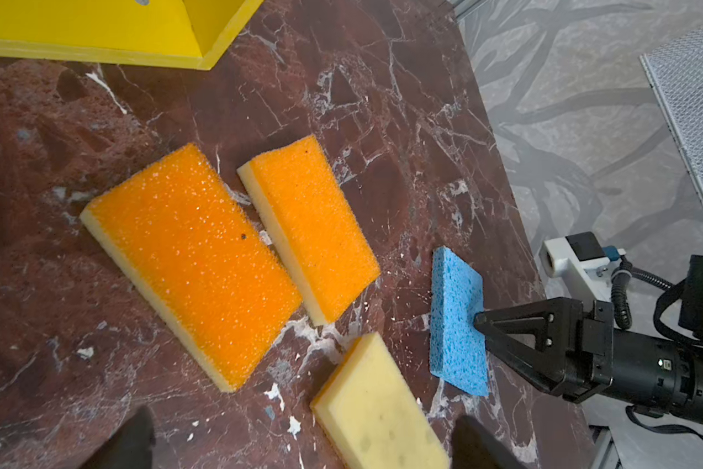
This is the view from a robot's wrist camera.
Q1. Sliding the light blue sponge @ 455,359 toward the orange sponge @ 168,223? Push it left or right, as the camera sees it?
A1. left

Q2. Looking from the camera, where would a wedge on the orange sponge @ 168,223 stop it from drifting sideways into the light blue sponge @ 455,359, left or right?
A2. right

Q3. Sorting items by how far they are from the camera, closest first, does the orange sponge @ 168,223 come after the light blue sponge @ 455,359?
A3. no

